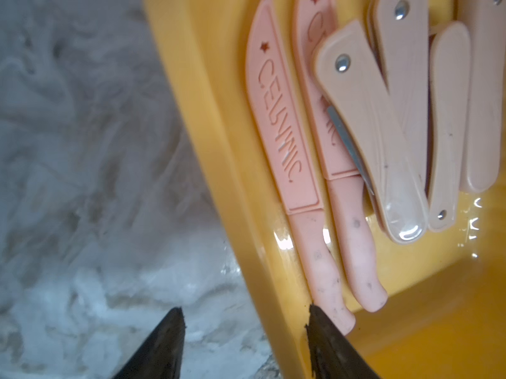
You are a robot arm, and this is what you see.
- Along the approach direction, how far is the yellow tub near <451, 290> past the fingertips? Tell me briefly.
- About 46mm, forward only.
- Does the yellow tub near <451, 290> appear on the left or right relative to the tool tip? Tell me briefly.
- It's right for the yellow tub near <451, 290>.
